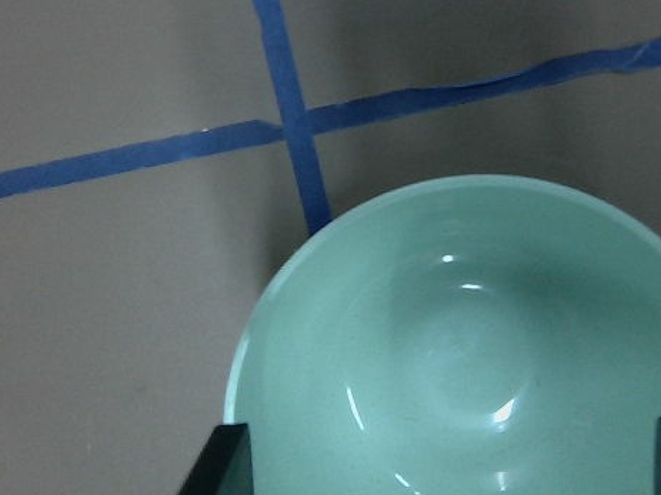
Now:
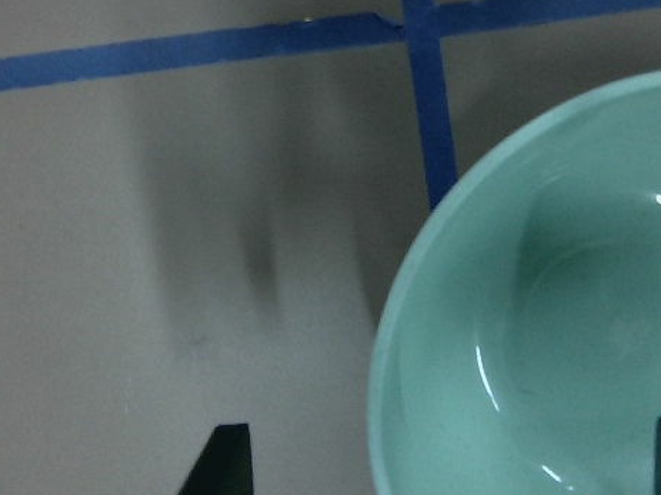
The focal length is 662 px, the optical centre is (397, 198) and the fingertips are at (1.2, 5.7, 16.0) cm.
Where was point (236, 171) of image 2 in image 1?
[158, 253]
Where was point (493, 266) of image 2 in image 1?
[367, 317]
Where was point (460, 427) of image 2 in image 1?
[346, 452]
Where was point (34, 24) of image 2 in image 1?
out of view
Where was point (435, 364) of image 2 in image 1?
[319, 401]
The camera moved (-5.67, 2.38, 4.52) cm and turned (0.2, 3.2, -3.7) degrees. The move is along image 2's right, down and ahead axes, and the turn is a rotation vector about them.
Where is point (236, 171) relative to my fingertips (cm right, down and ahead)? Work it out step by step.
In image 1: (158, 253)
Lens distortion: small
With the camera's turn undone = (158, 253) rotated by (-0.2, -3.2, 3.7) degrees = (112, 239)
Disparity in x = 112 − 236 = -124 px
Pixels from centre = 112 − 397 = -285 px
Depth = (focal length × move right − pixels from centre × move ahead) / disparity = (662 × (-5.67) − (-285) × 4.52) / (-124) = (-3753.54 − (-1288.2)) / (-124) = -2465.34 / (-124) = 19.9 cm
Right of the camera = (x − centre x) × depth / focal length = (236 − 397) × 19.9 / 662 = -4.8 cm
Down from the camera = (y − centre y) × depth / focal length = (171 − 198) × 19.9 / 662 = -0.8 cm
From the fingertips = (right, down, depth) − fingertips = (-4.8, -0.8, 19.9) − (1.2, 5.7, 16.0) = (-6.0, -6.5, 3.9) cm
Between the fingers? no
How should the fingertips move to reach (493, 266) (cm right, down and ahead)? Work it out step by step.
In image 1: (367, 317)
Lens distortion: small
With the camera's turn undone = (367, 317) rotated by (-0.2, -3.2, 3.7) degrees = (322, 317)
Disparity in x = 322 − 493 = -171 px
Pixels from centre = 322 − 397 = -75 px
Depth = (focal length × move right − pixels from centre × move ahead) / disparity = (662 × (-5.67) − (-75) × 4.52) / (-171) = (-3753.54 − (-339)) / (-171) = -3414.54 / (-171) = 20.0 cm
Right of the camera = (x − centre x) × depth / focal length = (493 − 397) × 20.0 / 662 = 2.9 cm
Down from the camera = (y − centre y) × depth / focal length = (266 − 198) × 20.0 / 662 = 2.1 cm
From the fingertips = (right, down, depth) − fingertips = (2.9, 2.1, 20.0) − (1.2, 5.7, 16.0) = (1.7, -3.6, 4.0) cm
Between the fingers? no
